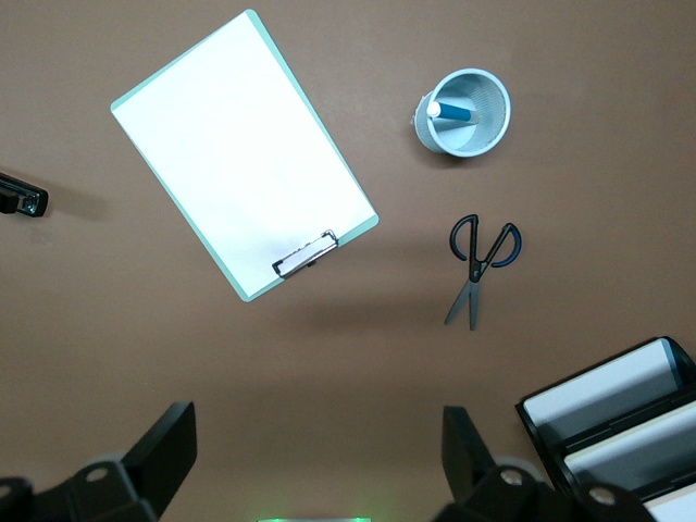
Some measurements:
1. Camera distance of the blue marker (mm)? Tell me briefly.
Around 466 millimetres.
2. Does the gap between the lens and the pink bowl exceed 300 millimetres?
I'd need a view that shows the pink bowl, and this one doesn't.
3. How far does pixel x=422, y=280 lie from the point of view of this shot (mm)? Tell me briefly.
Close to 587 millimetres.
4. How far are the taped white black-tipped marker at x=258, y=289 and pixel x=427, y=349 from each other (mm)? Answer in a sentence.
I don't see the taped white black-tipped marker anywhere in the frame.
